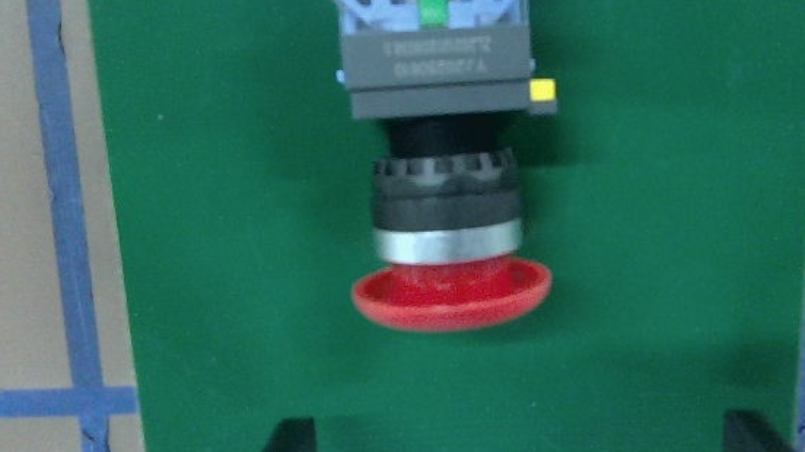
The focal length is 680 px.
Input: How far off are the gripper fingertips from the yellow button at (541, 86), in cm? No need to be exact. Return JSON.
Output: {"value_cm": 8}
